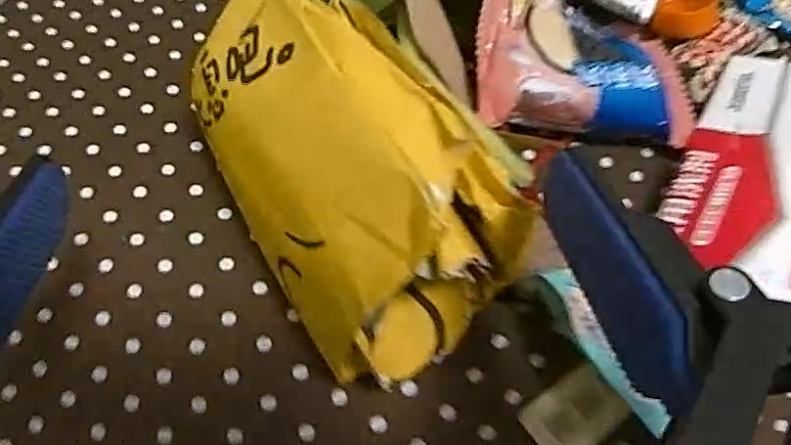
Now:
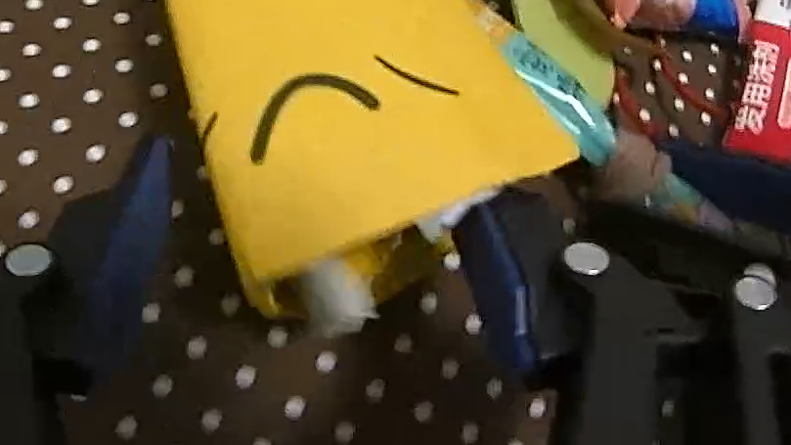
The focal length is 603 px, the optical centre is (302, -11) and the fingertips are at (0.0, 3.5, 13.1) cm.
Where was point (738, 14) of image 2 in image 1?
[671, 114]
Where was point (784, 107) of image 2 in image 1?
[705, 223]
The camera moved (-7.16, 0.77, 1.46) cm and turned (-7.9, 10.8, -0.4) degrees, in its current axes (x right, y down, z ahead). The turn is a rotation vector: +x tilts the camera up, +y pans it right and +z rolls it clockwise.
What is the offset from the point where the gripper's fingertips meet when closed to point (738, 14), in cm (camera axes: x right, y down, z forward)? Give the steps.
Match in image 1: (671, 114)
Lens distortion: too large to triangulate
Depth ≈ 17.9 cm
Right of the camera ≈ 16.0 cm
Down from the camera ≈ 0.9 cm
Offset = (right, down, depth) - fingertips = (16.0, 0.9, 17.9) - (0.0, 3.5, 13.1) = (16.0, -2.6, 4.8) cm
Between the fingers? no
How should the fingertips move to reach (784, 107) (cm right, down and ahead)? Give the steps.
Match in image 1: (705, 223)
Lens distortion: too large to triangulate
Depth ≈ 14.3 cm
Right of the camera ≈ 15.3 cm
Down from the camera ≈ 3.7 cm
Offset = (right, down, depth) - fingertips = (15.3, 3.7, 14.3) - (0.0, 3.5, 13.1) = (15.3, 0.2, 1.2) cm
Between the fingers? no
